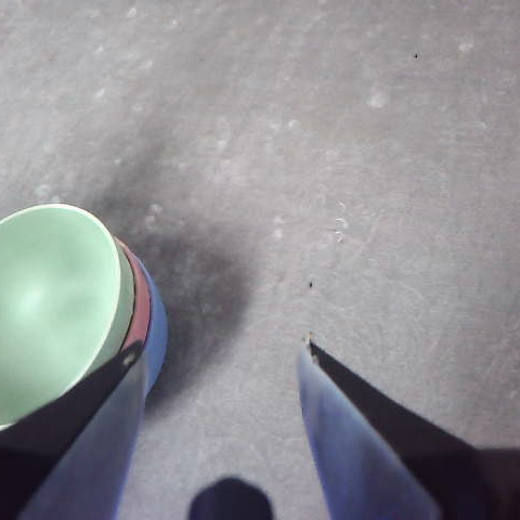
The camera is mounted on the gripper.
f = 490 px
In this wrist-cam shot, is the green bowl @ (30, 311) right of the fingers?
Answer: no
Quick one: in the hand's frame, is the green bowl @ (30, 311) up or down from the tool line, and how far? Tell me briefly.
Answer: You'd move 9.7 cm down.
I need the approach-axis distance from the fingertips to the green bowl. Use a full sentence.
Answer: Counting only the direction the gripper points, the green bowl is ahead of the jaw tips by 21.2 cm.
